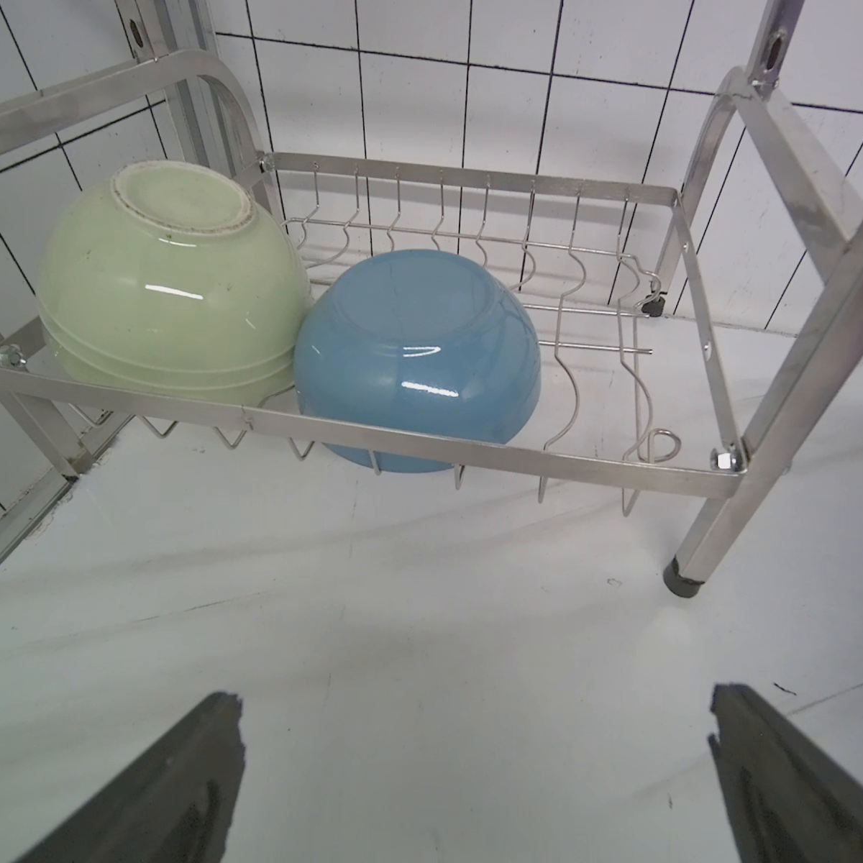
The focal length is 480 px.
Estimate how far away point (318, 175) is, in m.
0.343
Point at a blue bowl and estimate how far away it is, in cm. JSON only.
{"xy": [420, 350], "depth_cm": 17.6}
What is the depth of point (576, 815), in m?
0.157
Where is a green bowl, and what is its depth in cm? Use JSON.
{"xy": [172, 300], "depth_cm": 17.3}
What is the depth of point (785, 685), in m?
0.188
